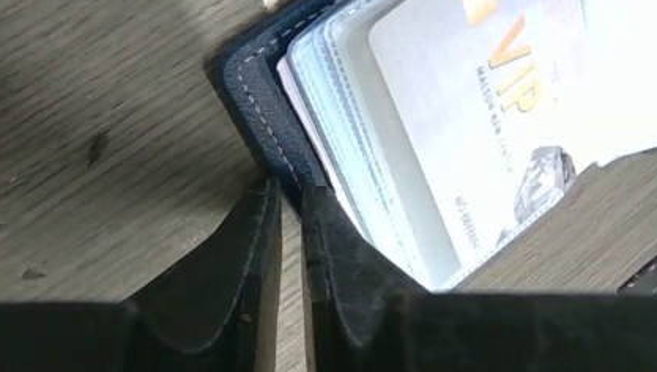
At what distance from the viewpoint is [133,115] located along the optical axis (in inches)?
4.91

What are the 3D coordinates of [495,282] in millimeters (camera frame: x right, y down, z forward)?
(53, 30, 225)

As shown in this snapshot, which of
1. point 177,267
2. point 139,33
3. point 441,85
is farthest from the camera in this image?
point 441,85

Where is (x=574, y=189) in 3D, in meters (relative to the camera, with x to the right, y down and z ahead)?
(0.079, 0.001, 0.223)

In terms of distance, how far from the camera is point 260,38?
128 millimetres

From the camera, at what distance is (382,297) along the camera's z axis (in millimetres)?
86

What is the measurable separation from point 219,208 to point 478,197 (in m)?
0.07

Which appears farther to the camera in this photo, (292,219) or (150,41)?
(292,219)

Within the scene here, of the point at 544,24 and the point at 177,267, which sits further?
the point at 544,24

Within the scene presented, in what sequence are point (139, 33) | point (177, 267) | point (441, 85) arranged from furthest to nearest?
1. point (441, 85)
2. point (139, 33)
3. point (177, 267)

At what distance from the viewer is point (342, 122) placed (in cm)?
14.2

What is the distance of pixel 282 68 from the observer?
0.13m

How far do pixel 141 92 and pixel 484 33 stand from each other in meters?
0.08

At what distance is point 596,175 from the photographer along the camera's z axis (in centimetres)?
22.5

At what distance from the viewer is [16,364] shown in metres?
0.03

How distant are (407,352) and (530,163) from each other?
15.0 centimetres

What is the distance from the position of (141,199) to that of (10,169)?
0.03 meters

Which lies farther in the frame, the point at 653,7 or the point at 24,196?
the point at 653,7

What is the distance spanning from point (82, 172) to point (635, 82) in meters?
0.14

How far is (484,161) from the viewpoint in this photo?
16.9cm

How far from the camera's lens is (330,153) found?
0.477ft

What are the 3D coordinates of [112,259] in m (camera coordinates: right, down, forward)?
(-0.044, 0.015, 0.139)
